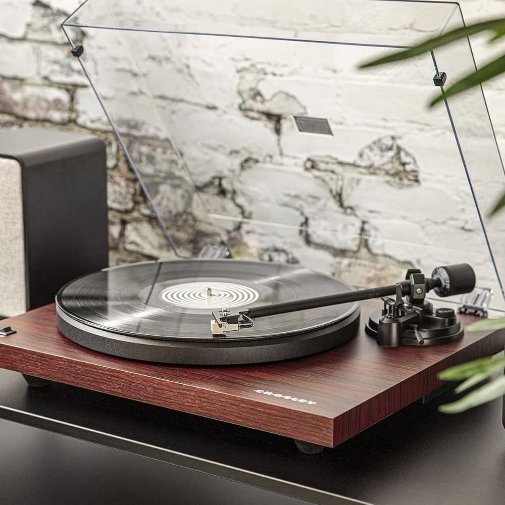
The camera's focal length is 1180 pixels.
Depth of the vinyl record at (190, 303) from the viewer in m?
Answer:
1.23m.
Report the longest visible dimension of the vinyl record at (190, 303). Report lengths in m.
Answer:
0.30m.
